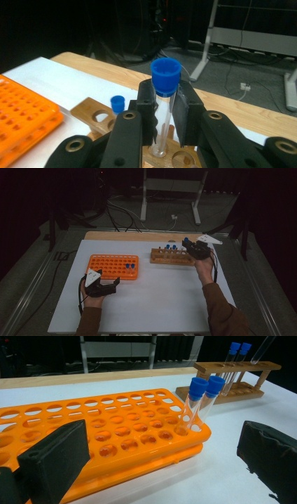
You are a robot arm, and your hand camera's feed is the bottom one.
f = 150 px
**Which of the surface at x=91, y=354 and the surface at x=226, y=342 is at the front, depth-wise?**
surface at x=226, y=342

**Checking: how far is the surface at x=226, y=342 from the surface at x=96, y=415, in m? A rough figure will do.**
1.37

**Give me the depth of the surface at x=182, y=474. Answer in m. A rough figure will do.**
0.20

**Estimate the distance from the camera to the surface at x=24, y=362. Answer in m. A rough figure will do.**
1.58

